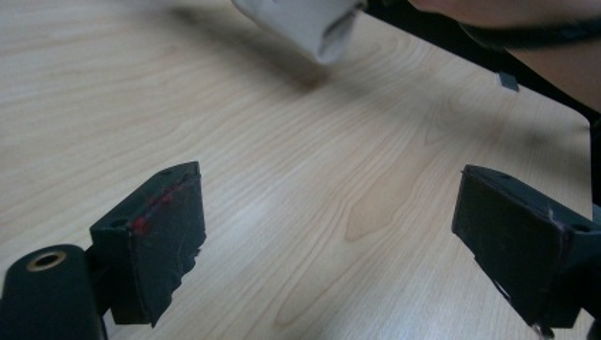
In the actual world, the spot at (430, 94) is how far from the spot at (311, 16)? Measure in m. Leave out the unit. 0.157
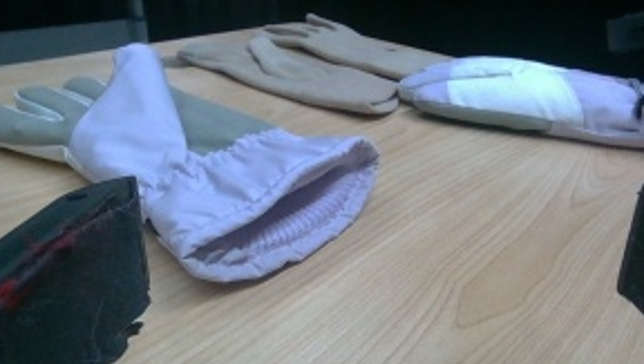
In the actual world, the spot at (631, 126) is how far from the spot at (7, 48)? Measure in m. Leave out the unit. 1.746
